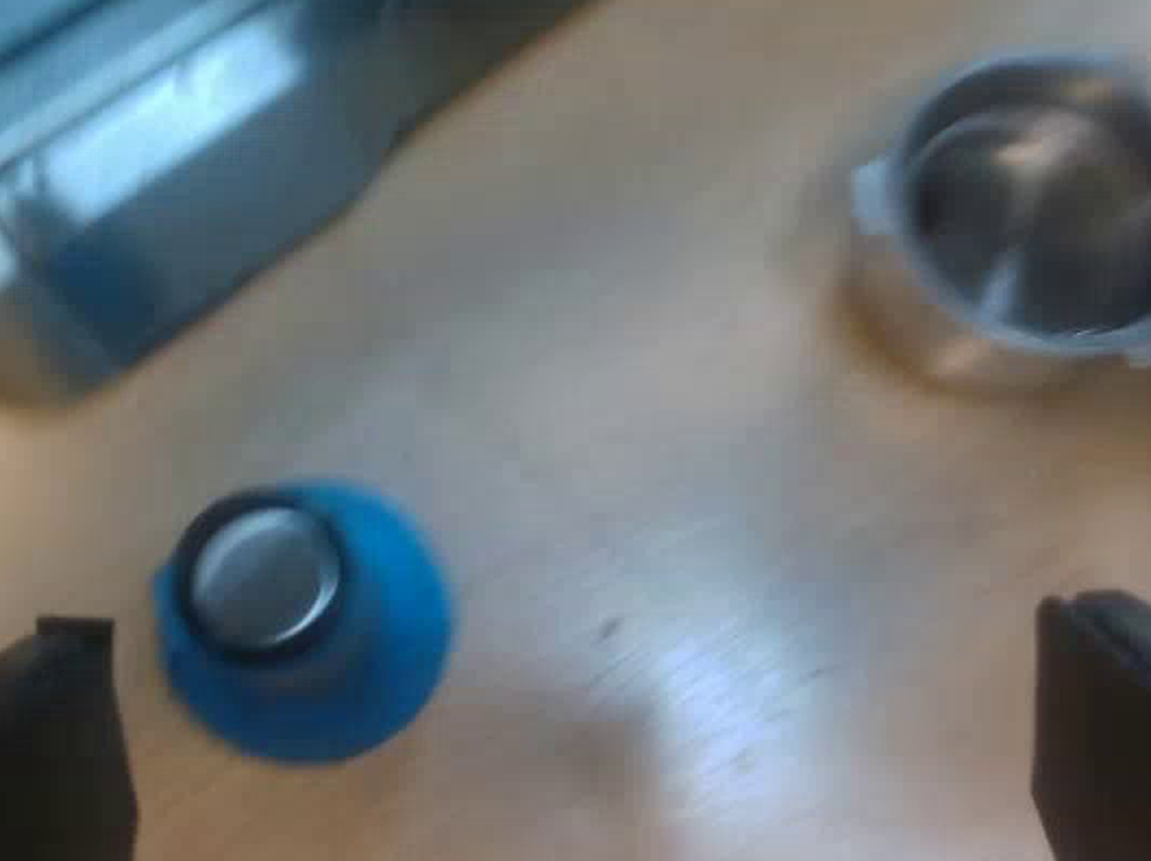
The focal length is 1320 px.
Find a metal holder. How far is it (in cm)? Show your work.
Position in the image: (1043, 222)
Edges: (1025, 57), (1025, 392)
Size in the image = 392 - 57 = 335 px
Actual size: about 6.2 cm
Distance from the camera = focal length * actual size / size in the image = 1320 * 6.2 / 335 = 24.4 cm
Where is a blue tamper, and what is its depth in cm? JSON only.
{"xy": [303, 614], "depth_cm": 17.2}
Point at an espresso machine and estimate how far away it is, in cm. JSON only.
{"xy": [151, 114], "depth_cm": 20.7}
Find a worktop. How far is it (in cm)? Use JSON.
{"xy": [695, 483], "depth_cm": 25.2}
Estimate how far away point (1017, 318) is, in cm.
25.6
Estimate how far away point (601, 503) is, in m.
0.25
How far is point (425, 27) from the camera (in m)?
0.23
